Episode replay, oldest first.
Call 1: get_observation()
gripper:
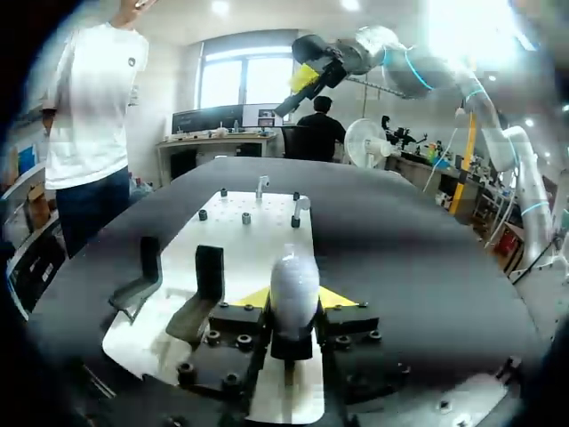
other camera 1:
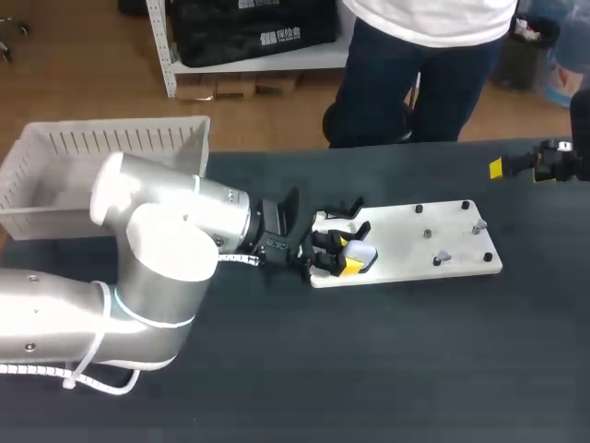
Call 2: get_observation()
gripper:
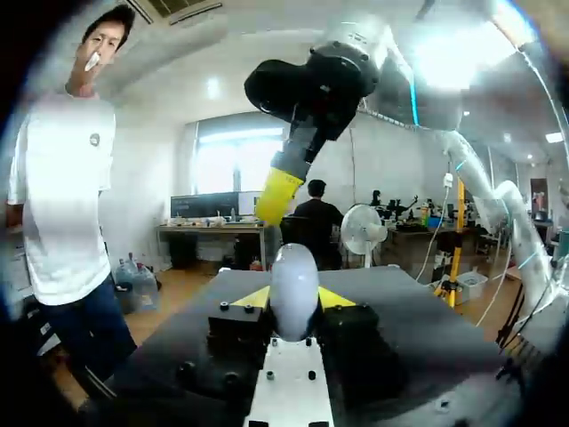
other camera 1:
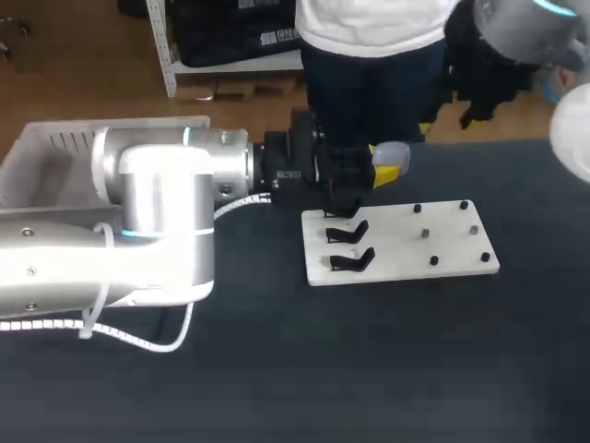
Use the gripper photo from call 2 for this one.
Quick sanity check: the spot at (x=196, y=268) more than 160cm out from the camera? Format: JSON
{"answer": true}
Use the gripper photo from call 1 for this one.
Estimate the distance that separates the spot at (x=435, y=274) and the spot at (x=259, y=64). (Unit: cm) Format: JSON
{"answer_cm": 326.3}
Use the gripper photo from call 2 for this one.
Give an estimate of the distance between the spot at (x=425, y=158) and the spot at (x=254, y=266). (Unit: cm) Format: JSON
{"answer_cm": 331.5}
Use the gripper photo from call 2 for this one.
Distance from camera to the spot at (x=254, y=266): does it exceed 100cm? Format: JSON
{"answer": true}
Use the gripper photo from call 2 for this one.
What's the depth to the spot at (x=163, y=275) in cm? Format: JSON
{"answer_cm": 224.0}
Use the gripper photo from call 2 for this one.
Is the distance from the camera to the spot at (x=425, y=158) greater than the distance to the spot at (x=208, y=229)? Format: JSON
{"answer": true}
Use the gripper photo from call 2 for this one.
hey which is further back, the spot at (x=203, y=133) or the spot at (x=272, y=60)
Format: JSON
{"answer": "spot at (x=203, y=133)"}
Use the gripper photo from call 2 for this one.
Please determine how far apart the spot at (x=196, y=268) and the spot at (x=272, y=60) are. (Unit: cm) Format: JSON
{"answer_cm": 314.4}
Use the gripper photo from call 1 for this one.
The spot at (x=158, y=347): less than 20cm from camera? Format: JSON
{"answer": true}
